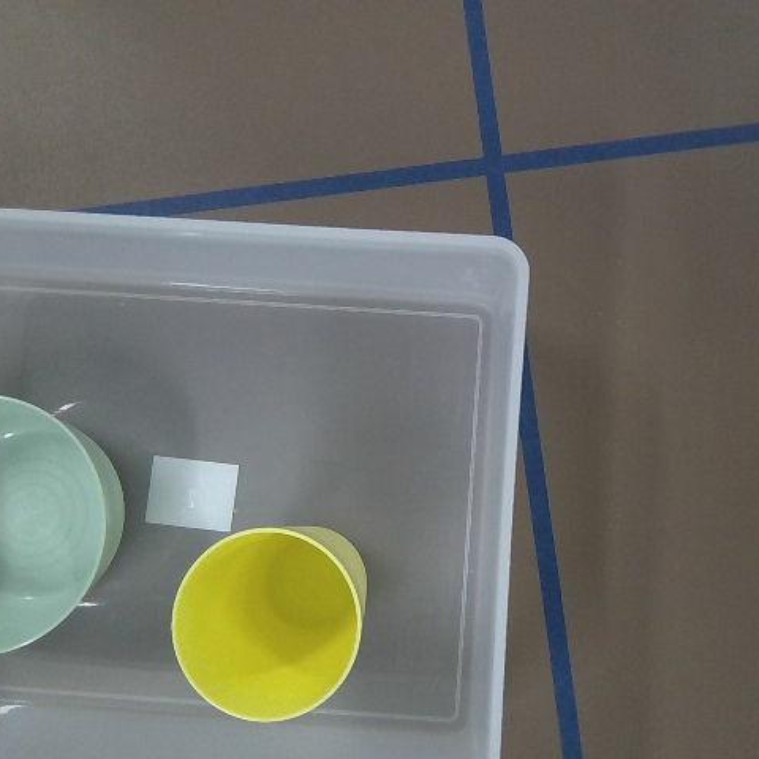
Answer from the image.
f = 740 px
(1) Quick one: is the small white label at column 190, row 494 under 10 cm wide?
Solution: yes
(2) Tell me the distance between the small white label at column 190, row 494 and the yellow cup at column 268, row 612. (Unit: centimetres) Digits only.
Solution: 7.5
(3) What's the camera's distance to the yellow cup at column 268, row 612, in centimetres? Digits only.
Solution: 36.8
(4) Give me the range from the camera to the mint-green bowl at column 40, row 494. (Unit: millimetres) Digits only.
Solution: 385
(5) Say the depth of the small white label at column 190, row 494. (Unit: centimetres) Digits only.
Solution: 38.6
